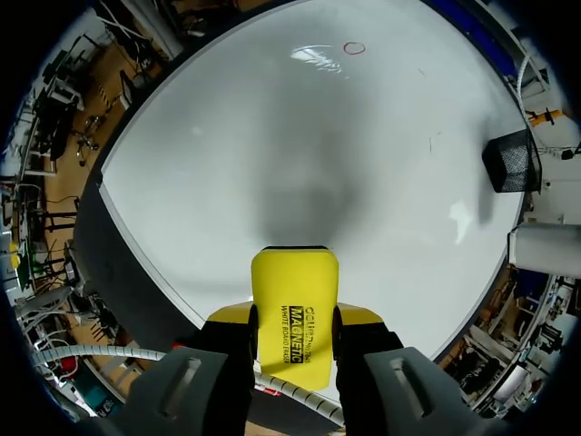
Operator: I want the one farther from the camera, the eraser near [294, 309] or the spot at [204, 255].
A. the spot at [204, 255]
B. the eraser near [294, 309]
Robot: A. the spot at [204, 255]
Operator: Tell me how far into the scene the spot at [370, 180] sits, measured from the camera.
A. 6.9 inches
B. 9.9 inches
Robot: A. 6.9 inches
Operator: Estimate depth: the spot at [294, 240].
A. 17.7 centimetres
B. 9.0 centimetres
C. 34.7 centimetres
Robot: A. 17.7 centimetres
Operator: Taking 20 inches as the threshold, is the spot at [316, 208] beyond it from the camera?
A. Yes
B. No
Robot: B. No
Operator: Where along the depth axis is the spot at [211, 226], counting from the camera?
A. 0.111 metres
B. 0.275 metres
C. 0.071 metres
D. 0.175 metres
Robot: D. 0.175 metres
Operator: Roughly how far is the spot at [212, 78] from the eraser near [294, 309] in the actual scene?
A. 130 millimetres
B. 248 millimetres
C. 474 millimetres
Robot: B. 248 millimetres
